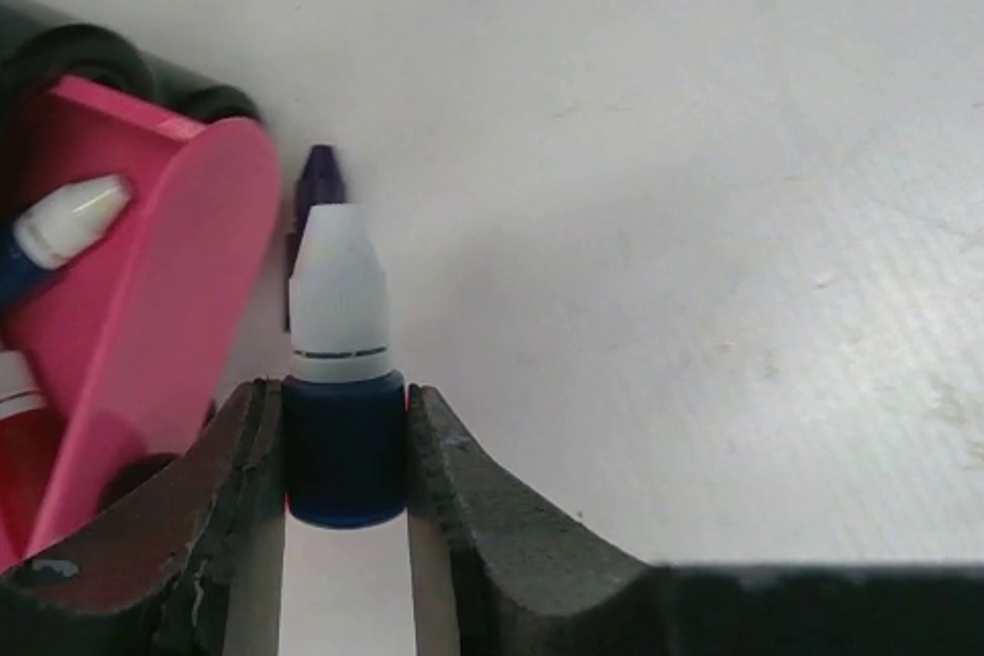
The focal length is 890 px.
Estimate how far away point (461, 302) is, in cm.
26.9
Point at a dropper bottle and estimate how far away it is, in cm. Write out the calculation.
Position in the image: (339, 288)
Edges: (338, 204), (347, 528)
Span in pixels = √((347 - 338)² + (528 - 204)²) = 324 px
Actual span ≈ 5.2 cm
Distance from the camera = focal length × actual span / span in pixels = 890 × 5.2 / 324 = 14.3 cm
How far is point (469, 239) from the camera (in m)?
0.269
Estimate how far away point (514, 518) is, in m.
0.088
